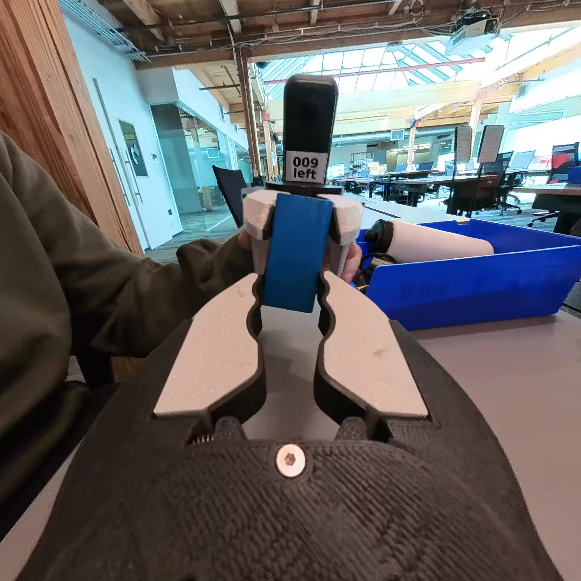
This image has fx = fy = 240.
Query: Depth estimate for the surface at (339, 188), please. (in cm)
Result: 20.8
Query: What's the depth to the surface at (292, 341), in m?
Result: 0.331
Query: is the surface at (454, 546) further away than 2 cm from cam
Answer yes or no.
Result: yes
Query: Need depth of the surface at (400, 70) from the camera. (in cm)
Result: 497.9
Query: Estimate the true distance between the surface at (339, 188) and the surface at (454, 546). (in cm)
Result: 21.3
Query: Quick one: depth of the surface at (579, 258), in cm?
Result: 29.1
